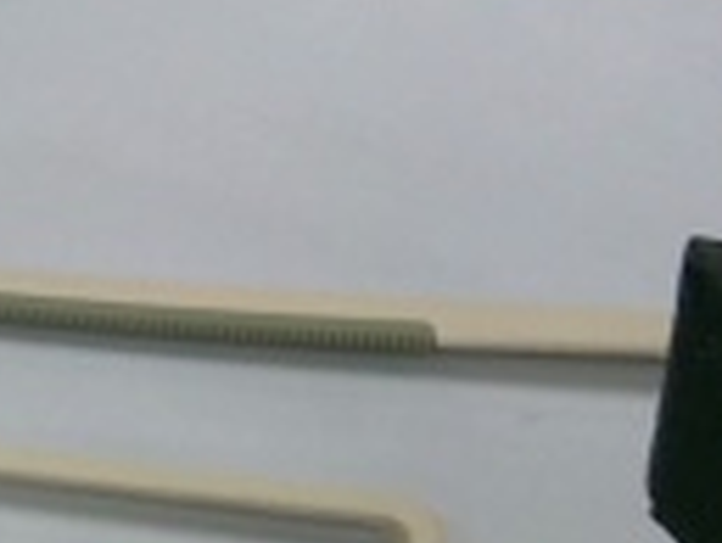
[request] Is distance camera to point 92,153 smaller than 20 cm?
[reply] no
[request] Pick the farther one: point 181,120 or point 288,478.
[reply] point 181,120
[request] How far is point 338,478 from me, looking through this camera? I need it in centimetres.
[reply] 26.1 cm
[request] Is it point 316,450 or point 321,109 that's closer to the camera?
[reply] point 316,450
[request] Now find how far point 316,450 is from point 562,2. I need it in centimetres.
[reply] 20.0 cm
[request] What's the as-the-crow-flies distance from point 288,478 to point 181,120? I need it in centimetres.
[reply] 13.6 cm
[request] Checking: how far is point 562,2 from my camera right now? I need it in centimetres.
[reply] 40.6 cm
